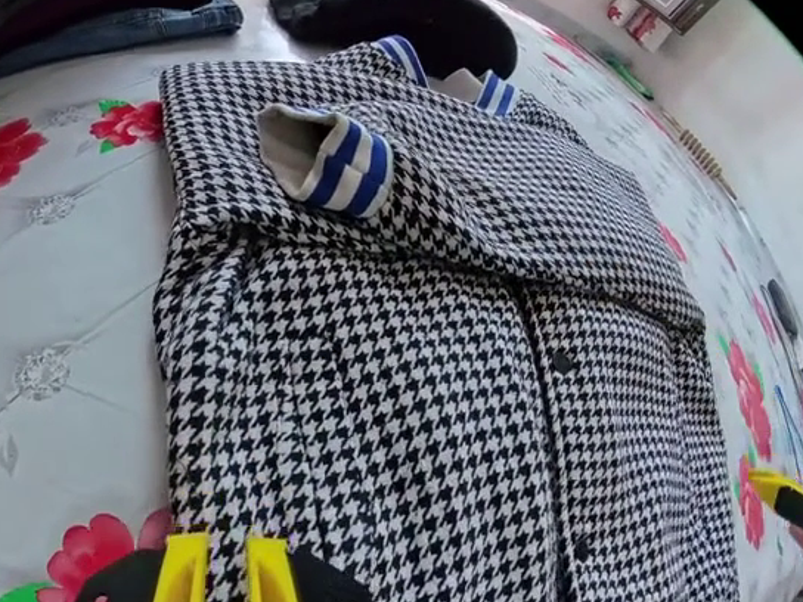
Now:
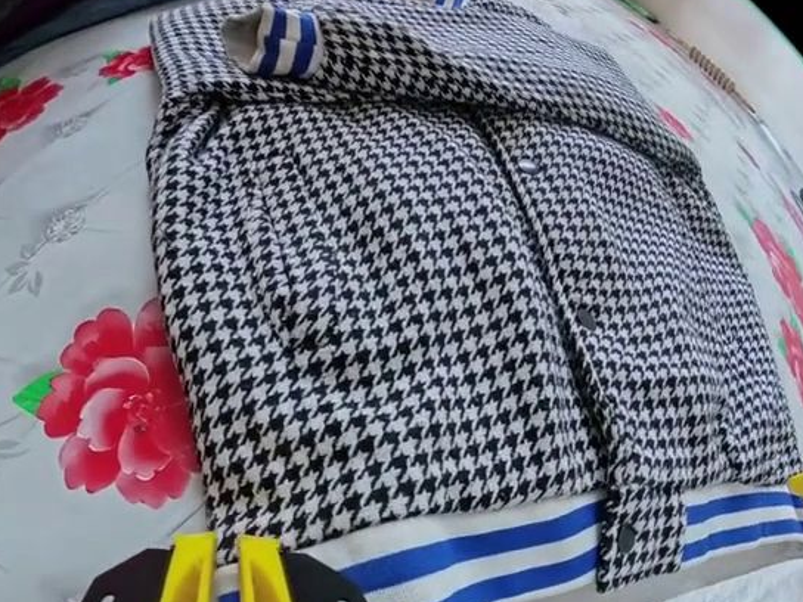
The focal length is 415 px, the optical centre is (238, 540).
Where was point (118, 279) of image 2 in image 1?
[115, 477]
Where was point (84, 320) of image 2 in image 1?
[75, 524]
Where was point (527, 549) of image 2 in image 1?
out of view
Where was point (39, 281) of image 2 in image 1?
[12, 452]
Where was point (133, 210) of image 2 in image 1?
[132, 374]
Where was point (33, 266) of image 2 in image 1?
[4, 427]
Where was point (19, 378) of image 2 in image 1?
out of view
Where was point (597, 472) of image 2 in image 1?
out of view
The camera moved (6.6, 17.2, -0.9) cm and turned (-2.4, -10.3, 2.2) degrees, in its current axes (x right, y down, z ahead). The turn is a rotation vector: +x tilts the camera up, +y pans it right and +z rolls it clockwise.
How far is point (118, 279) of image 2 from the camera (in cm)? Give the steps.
Match in image 1: (115, 477)
Lens distortion: too large to triangulate
Depth by eye ≈ 31.9 cm
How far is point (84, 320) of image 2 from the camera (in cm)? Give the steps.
Match in image 1: (75, 524)
Lens distortion: too large to triangulate
Depth by eye ≈ 32.2 cm
